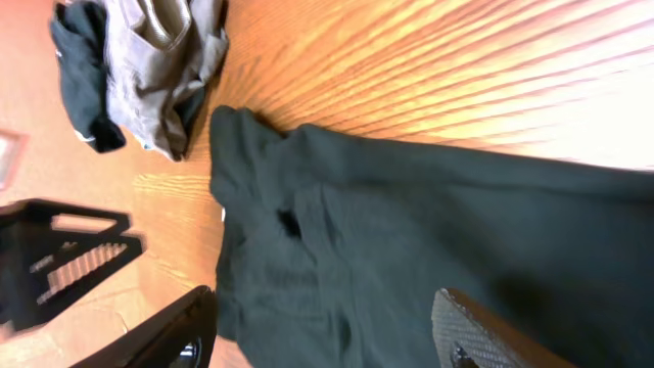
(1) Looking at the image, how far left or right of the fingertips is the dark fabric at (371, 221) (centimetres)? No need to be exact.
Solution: 3 right
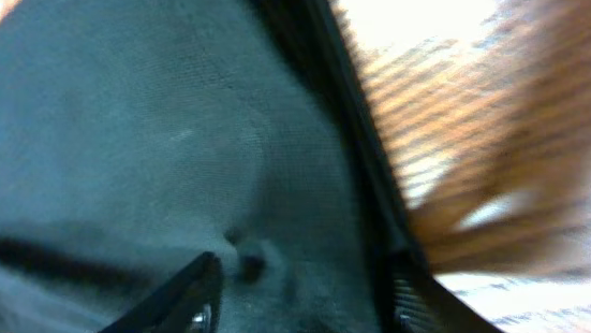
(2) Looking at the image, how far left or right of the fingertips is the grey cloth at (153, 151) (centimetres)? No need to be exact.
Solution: 4 left
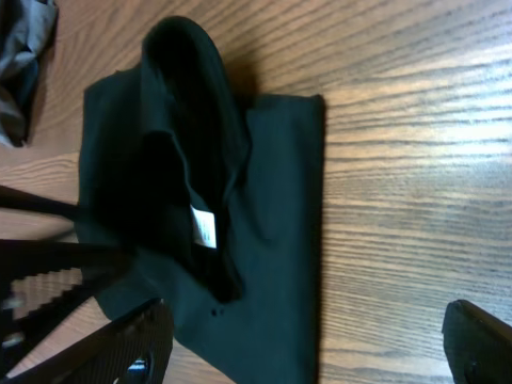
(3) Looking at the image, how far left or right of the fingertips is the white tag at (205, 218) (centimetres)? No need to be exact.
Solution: 7 left
